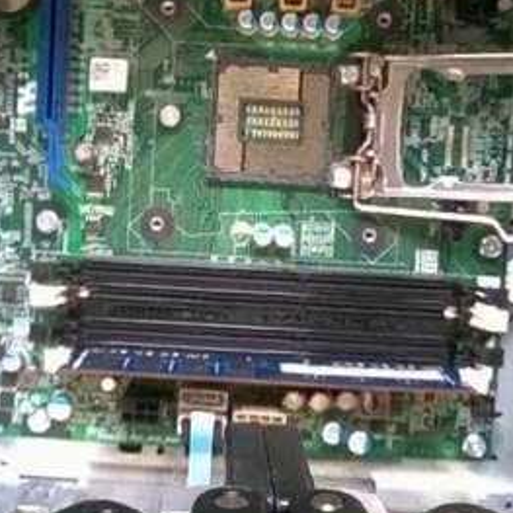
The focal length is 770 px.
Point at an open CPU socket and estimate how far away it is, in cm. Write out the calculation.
Position in the image: (268, 119)
Opposite edges: (213, 118), (331, 127)
Span in pixels = sqrt((331 - 213)^2 + (127 - 118)^2) = 118 px
Actual span: about 4.1 cm
Depth = focal length * actual span / span in pixels = 770 * 4.1 / 118 = 26.8 cm
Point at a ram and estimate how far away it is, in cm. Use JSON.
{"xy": [264, 367], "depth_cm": 26.0}
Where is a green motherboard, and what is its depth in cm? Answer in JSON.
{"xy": [149, 178], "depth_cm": 27.1}
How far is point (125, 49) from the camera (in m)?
0.268
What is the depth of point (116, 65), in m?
0.268
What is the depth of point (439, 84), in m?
0.267
